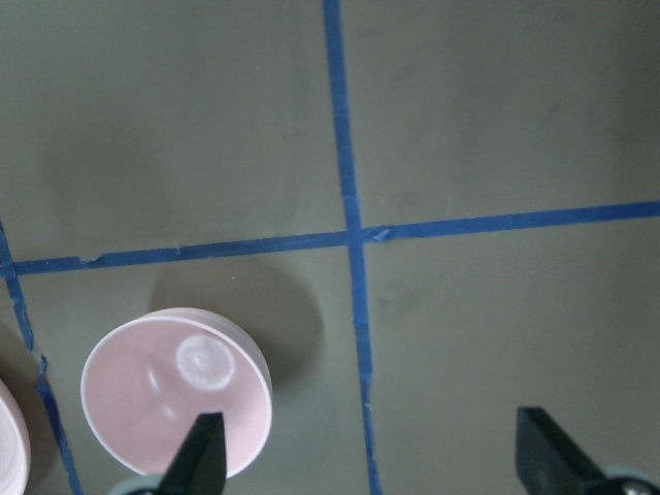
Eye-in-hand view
Find the depth of the spot at <184, 60>. Answer in centimeters. Digits only. -> 28.1
What is the Euclidean distance between the spot at <520, 322> and the spot at <498, 232>, in centimeters? Digits only. -> 6.3
Can you estimate how far the spot at <447, 297> is from the spot at <184, 60>, in centimeters? Digits only. -> 21.8
